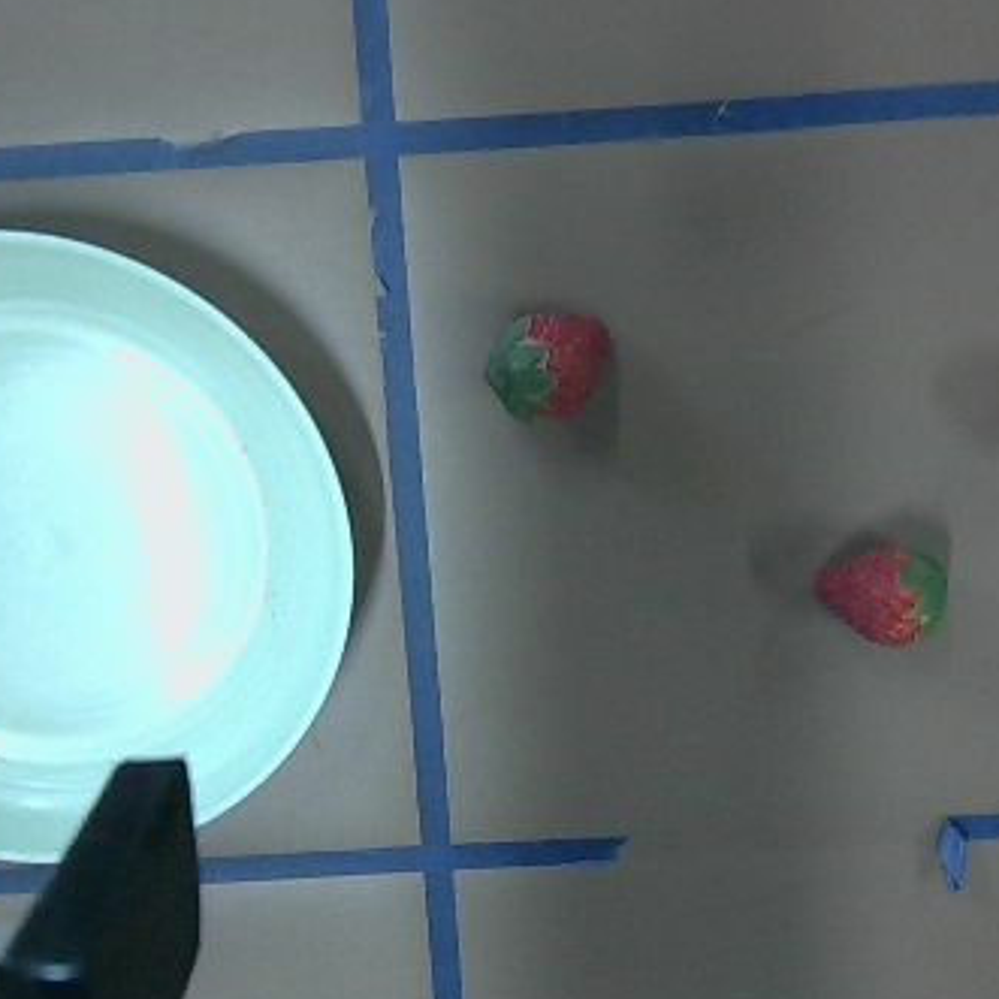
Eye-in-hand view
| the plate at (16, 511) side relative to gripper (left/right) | left |
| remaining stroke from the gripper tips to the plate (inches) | 11 |
